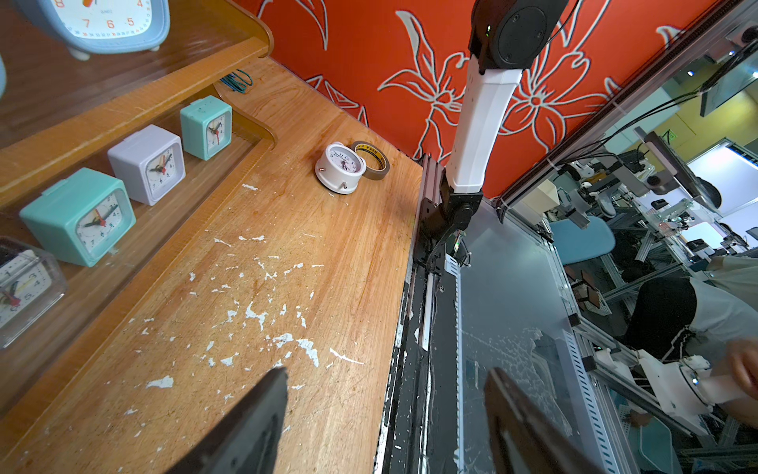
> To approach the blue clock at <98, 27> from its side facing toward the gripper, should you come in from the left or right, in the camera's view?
right
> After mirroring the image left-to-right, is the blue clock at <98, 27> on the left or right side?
right
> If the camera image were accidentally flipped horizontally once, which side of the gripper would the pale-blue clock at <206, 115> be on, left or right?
right
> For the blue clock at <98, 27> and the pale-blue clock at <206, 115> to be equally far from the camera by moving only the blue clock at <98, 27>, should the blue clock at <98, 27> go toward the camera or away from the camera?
away from the camera
